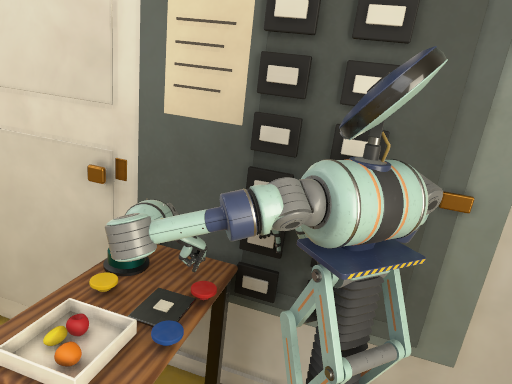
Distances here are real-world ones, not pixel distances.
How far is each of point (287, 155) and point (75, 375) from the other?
0.93 metres

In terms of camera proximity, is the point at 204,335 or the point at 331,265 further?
the point at 204,335

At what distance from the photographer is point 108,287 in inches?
47.07

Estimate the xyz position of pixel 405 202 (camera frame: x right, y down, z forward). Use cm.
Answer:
(35.5, 2.5, 86.0)

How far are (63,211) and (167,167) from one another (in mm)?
653

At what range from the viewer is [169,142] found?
150.0 centimetres

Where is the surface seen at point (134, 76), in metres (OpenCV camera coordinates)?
(-0.497, -0.473, 1.480)

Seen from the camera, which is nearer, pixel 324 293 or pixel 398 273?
pixel 324 293

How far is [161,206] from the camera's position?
959 mm

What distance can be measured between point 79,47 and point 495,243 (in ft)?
5.79

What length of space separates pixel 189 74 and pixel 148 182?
1.643ft

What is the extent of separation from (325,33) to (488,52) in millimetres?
497

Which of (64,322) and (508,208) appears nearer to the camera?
(64,322)

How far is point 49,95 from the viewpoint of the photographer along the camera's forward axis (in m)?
1.63

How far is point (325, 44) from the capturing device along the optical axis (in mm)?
1217

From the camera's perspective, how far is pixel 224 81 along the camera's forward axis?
136.1cm

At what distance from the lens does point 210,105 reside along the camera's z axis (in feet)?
4.60

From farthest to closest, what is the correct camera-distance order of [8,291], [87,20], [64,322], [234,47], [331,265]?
[8,291]
[87,20]
[234,47]
[64,322]
[331,265]

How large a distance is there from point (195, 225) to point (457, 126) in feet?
3.03

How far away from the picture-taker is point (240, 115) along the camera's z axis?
4.520 feet

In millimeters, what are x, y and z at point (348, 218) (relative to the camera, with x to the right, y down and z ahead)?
(202, 58, 788)

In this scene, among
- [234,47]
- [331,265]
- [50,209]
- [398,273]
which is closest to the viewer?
[331,265]

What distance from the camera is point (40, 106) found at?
1.66 metres
